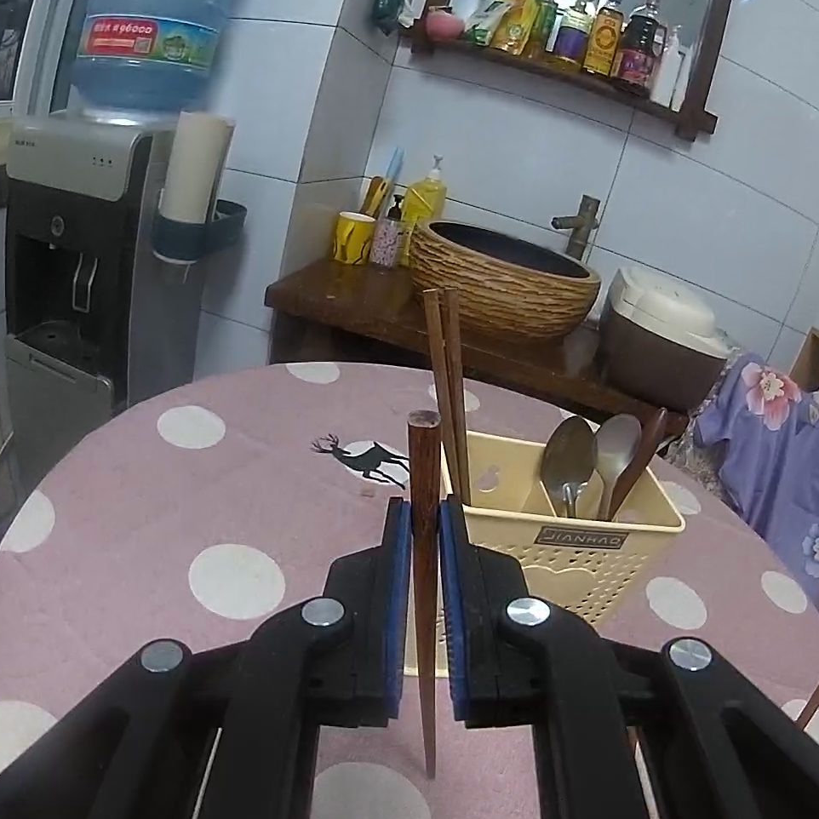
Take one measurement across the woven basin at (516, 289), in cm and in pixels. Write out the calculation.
True size ≈ 34.5 cm
Edges: (409, 254), (587, 313)
Apparent size = √((587 - 409)² + (313 - 254)²) = 188 px
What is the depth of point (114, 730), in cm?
4.9
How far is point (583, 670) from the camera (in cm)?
6.5
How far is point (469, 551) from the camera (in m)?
0.099
